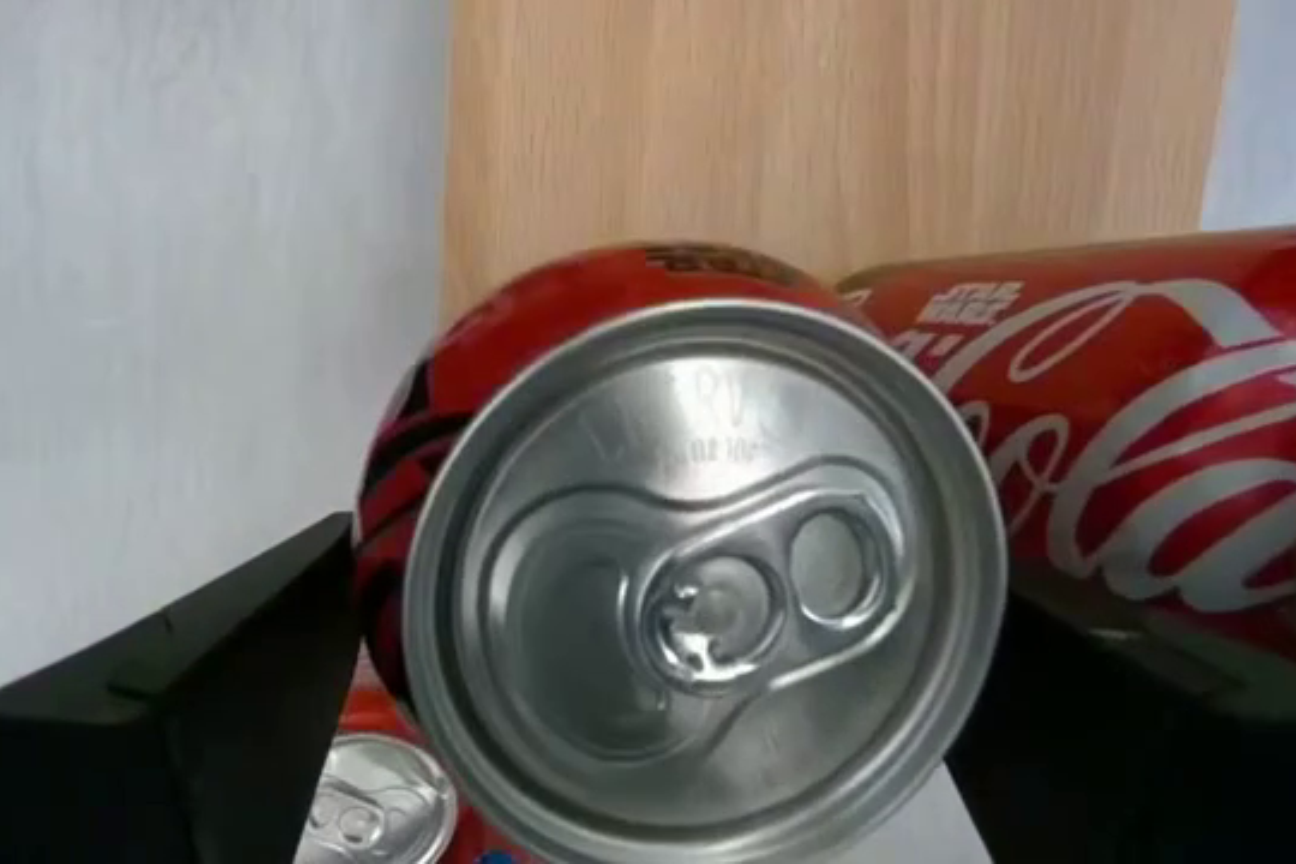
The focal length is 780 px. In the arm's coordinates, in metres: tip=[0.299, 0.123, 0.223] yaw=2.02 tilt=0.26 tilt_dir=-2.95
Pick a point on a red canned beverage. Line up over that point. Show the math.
Red canned beverage: at (706, 565)
Going straight down, the gripper lands at: (621, 565)
Error right in the image: about 0.003 m
Error up in the image: about 0.010 m
Image right, in the arm's axes = (cos(yaw), sin(yaw)) = (cos(2.02), sin(2.02)) = (-0.434, 0.901)
Image up, in the arm's axes = (-sin(yaw), cos(yaw)) = (-0.901, -0.434)
Move = error right * image right + error up * image up = 0.003 * (-0.434, 0.901) + 0.010 * (-0.901, -0.434) = (-0.010, -0.002) m
New position = tip + move = (0.299, 0.123) + (-0.010, -0.002) = (0.289, 0.121) m
Length of the move = sqrt((-0.010)^2 + (-0.002)^2) = 0.010 m
Lined up before the move (within 0.02 m)? 0.010 < 0.02, so yes
